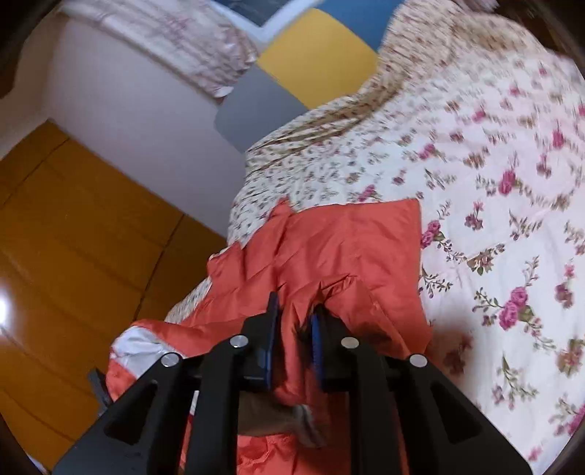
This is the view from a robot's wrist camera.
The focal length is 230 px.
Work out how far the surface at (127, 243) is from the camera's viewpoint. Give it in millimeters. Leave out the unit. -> 1252
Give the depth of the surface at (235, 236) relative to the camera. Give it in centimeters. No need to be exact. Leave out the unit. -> 72
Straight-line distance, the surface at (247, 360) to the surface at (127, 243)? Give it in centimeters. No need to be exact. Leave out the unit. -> 163
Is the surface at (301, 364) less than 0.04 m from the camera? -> No.
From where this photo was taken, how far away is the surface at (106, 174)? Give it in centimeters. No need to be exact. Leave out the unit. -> 129
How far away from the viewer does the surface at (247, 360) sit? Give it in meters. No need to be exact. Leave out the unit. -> 0.07
